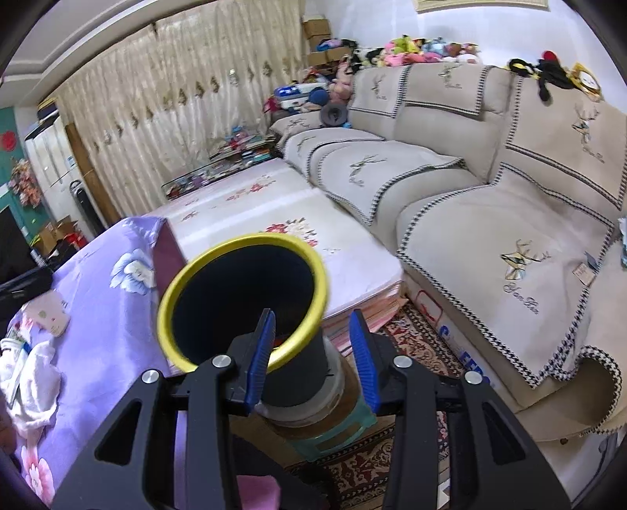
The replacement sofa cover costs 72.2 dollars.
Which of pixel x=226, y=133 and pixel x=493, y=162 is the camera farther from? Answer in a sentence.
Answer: The farther one is pixel x=226, y=133.
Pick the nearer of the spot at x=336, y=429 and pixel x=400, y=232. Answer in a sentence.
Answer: The spot at x=336, y=429 is nearer.
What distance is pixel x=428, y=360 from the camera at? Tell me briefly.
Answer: Roughly 77.8 centimetres.
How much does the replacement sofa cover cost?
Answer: 72.2 dollars
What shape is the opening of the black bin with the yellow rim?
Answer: Round
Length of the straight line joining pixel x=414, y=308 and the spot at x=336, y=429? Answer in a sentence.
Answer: It's about 67.9 centimetres.
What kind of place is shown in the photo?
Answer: It is a cluttered living room with a sofa, a covered table and long curtains.
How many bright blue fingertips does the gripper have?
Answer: Two
